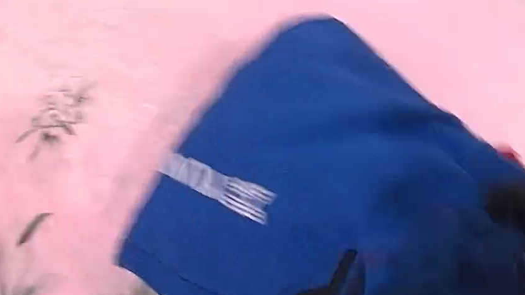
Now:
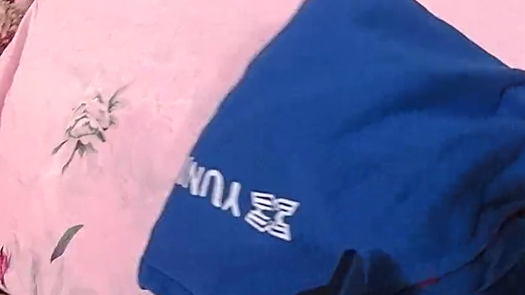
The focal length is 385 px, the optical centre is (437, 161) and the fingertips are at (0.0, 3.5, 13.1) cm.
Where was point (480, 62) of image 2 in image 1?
[414, 100]
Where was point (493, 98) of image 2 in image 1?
[422, 131]
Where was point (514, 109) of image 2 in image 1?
[437, 140]
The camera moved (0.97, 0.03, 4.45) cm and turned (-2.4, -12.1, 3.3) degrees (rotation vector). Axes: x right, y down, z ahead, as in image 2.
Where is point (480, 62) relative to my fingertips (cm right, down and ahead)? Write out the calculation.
Match in image 1: (414, 100)
Lens distortion: too large to triangulate
Depth by eye ≈ 16.3 cm
Right of the camera = (x − centre x) × depth / focal length = (480 − 437) × 16.3 / 385 = 1.8 cm
Down from the camera = (y − centre y) × depth / focal length = (62 − 161) × 16.3 / 385 = -4.2 cm
From the fingertips = (right, down, depth) − fingertips = (1.8, -4.2, 16.3) − (0.0, 3.5, 13.1) = (1.8, -7.7, 3.2) cm
Between the fingers? no
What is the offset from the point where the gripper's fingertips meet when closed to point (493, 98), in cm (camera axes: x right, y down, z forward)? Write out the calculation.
Match in image 1: (422, 131)
Lens distortion: small
Without the rotation = (422, 131) rotated by (2.4, 12.1, -3.3) degrees = (502, 113)
Shift in y = 113 − 98 = 15 px
Pixels from centre = 113 − 161 = -48 px
Depth = (focal length × move down − pixels from centre × move ahead) / shift = (385 × 0.03 − (-48) × 4.45) / 15 = (11.55 − (-213.6)) / 15 = 225.15 / 15 = 15.0 cm
Right of the camera = (x − centre x) × depth / focal length = (493 − 437) × 15.0 / 385 = 2.2 cm
Down from the camera = (y − centre y) × depth / focal length = (98 − 161) × 15.0 / 385 = -2.5 cm
From the fingertips = (right, down, depth) − fingertips = (2.2, -2.5, 15.0) − (0.0, 3.5, 13.1) = (2.2, -6.0, 1.9) cm
Between the fingers? no
